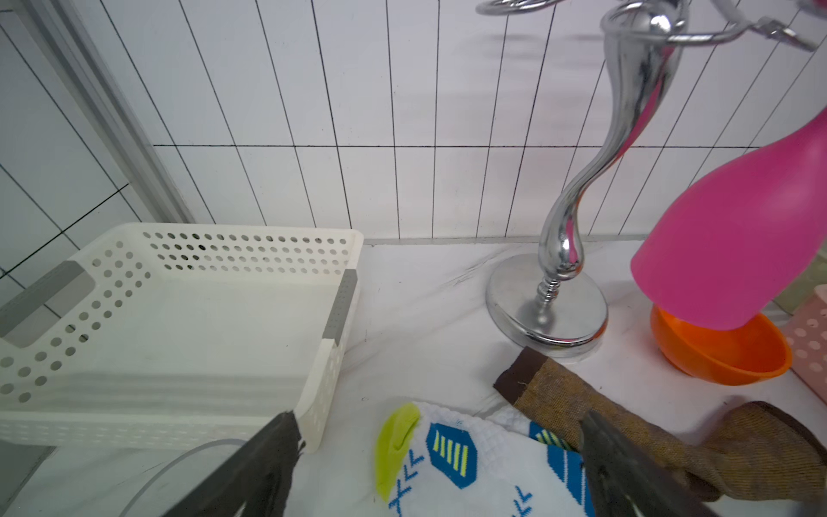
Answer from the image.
Input: If the gripper shifted slightly right, as seen from its camera, would its distance to the brown sock @ <759, 458> become larger or smaller?
1) smaller
2) larger
Output: 1) smaller
Input: Poking the brown sock @ <759, 458> so it moves toward the image's vertical centre line: right or left side?
1) left
2) right
Output: 2) right
